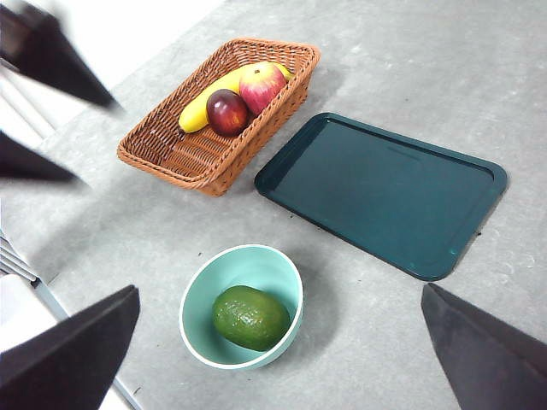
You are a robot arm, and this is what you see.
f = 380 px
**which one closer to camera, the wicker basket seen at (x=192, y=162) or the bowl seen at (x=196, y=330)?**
bowl

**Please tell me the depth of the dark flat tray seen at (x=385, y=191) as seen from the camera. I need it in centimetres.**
44.7

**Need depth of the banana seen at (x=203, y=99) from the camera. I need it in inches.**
22.8

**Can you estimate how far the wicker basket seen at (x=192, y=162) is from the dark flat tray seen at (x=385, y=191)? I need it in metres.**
0.281

